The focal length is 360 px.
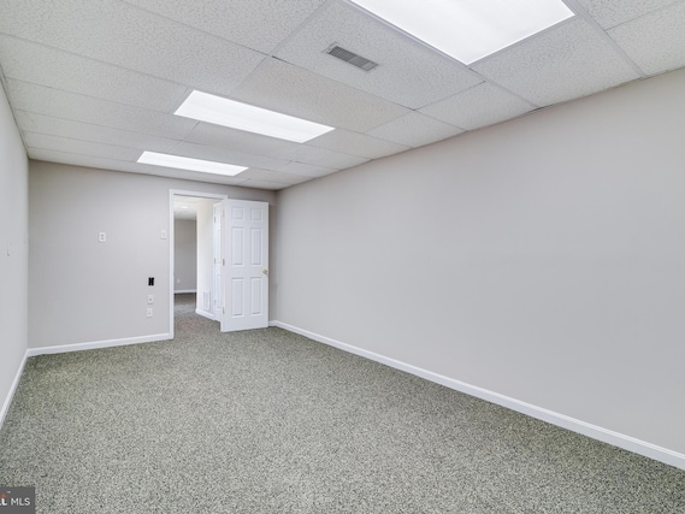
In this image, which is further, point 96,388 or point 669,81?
point 96,388

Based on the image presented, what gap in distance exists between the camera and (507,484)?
80.0 inches

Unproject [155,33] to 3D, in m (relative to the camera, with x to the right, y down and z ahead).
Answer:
(-0.98, -1.17, 1.88)

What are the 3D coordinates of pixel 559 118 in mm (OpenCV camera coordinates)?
(1638, -1047, 2774)

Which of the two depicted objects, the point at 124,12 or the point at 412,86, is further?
the point at 412,86

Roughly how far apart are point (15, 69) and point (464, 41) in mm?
2705

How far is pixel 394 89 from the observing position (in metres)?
2.52

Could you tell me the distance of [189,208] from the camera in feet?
28.9

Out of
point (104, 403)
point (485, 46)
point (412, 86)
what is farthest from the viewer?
point (104, 403)

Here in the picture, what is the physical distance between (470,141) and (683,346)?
7.05ft

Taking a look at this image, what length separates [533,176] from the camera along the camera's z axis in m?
2.92

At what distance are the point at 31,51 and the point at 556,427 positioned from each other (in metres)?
4.18

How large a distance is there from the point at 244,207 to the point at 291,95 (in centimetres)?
348

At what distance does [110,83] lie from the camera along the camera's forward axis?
241 cm

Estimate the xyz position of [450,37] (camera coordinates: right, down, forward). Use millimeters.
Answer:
(587, -1189, 1980)

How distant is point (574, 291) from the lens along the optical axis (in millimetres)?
2683

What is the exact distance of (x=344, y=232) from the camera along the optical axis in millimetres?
4833

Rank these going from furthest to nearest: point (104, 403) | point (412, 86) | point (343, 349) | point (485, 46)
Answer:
1. point (343, 349)
2. point (104, 403)
3. point (412, 86)
4. point (485, 46)

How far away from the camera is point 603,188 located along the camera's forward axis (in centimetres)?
255

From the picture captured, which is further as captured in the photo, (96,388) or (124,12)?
(96,388)

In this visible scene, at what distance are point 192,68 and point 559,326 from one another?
3.12 meters

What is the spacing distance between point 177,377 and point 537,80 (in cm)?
400

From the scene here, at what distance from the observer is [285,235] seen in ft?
19.8
